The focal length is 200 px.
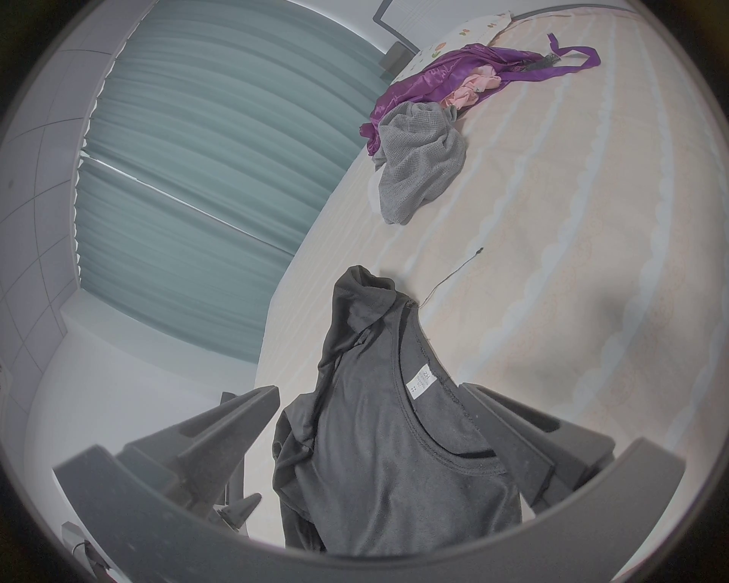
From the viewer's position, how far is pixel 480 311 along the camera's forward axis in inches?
6.25

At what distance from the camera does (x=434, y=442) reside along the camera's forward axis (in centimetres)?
13.8

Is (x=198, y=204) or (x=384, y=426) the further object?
(x=198, y=204)

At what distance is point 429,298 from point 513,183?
162 millimetres

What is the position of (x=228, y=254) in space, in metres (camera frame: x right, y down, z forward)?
(-1.131, -0.316, 1.432)

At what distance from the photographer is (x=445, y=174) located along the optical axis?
9.38 inches

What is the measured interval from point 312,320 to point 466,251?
39.2 centimetres

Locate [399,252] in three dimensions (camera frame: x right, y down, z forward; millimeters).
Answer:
(54, -60, 294)

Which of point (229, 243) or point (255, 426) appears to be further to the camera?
point (229, 243)

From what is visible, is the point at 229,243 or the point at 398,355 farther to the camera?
the point at 229,243

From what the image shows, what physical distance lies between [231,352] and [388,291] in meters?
2.59

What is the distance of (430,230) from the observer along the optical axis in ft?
0.83

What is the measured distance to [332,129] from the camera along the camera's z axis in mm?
1111

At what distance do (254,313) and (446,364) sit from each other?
80.86 inches

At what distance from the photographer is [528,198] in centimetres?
14.7

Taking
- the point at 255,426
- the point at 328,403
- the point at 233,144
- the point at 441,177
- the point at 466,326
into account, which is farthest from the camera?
the point at 233,144

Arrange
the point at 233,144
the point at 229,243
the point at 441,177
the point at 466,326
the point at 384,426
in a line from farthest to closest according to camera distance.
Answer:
the point at 229,243 → the point at 233,144 → the point at 441,177 → the point at 384,426 → the point at 466,326

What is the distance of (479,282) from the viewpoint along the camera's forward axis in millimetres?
169

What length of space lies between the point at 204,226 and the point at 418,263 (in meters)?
1.73

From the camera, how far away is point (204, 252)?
4.457ft

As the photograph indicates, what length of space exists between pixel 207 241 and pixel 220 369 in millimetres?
1527

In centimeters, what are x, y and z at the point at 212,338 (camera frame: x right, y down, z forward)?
(-173.6, 53.7, 188.5)

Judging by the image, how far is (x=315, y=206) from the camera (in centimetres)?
140.8
